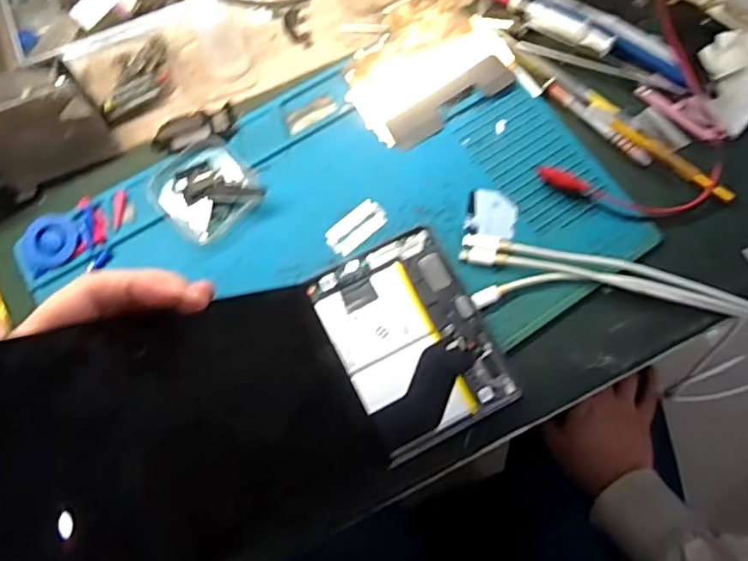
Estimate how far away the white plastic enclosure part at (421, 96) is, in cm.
44.0
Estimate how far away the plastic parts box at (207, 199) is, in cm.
41.3
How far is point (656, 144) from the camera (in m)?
0.413
